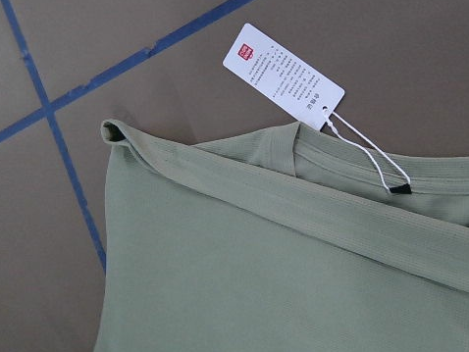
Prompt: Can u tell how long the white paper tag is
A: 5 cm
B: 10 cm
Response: B

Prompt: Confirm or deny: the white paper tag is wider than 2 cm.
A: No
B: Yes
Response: B

